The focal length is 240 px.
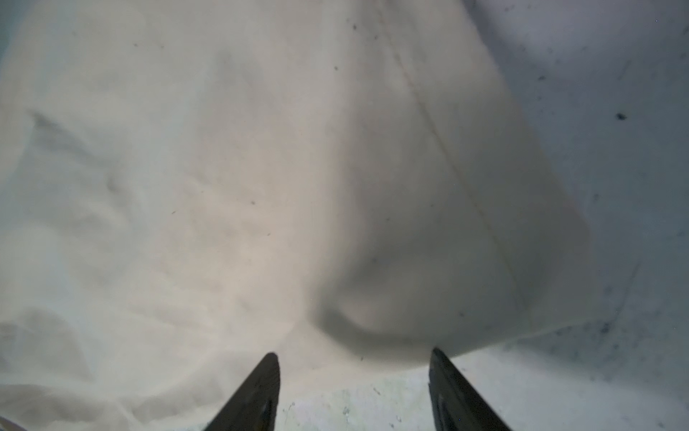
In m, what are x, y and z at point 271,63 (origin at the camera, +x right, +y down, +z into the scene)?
(-0.032, -0.062, 0.101)

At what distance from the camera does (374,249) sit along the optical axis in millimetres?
114

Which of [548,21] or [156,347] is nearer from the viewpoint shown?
[548,21]

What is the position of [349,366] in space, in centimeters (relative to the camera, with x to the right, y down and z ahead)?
(0.0, 7.4, 13.3)

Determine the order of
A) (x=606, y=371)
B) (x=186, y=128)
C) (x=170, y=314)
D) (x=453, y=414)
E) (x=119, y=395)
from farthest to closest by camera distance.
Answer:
1. (x=119, y=395)
2. (x=170, y=314)
3. (x=186, y=128)
4. (x=606, y=371)
5. (x=453, y=414)

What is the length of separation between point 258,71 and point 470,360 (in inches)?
5.98

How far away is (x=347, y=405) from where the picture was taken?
140 mm

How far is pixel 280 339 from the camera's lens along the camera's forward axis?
138mm

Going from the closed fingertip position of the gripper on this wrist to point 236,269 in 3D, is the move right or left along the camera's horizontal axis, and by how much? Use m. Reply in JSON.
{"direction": "left", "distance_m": 0.058}

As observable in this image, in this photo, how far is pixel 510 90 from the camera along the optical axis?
0.302 feet

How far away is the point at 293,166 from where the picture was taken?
10.6cm

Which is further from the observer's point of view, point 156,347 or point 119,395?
point 119,395

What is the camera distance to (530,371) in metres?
0.102

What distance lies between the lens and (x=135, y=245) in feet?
0.482

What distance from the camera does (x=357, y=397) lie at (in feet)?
0.448

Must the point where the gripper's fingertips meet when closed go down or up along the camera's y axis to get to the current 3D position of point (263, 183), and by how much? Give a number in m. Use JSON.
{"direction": "up", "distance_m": 0.067}

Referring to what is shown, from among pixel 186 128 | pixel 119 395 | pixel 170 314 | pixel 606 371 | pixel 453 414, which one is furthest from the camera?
pixel 119 395

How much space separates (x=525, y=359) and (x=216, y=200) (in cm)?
15.6

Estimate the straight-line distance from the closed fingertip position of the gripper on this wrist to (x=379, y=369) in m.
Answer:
0.044

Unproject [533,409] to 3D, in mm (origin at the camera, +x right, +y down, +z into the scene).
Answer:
(79, 75, 104)

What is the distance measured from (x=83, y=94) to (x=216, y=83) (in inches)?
3.73

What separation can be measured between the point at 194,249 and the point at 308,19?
11.8cm

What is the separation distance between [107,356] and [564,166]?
29.5cm

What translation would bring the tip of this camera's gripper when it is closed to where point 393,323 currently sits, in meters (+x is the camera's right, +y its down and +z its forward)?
(0.023, -0.004, 0.026)

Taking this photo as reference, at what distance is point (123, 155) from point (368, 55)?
14.6 cm

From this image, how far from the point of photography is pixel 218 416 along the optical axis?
0.209ft

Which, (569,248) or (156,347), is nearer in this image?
(569,248)
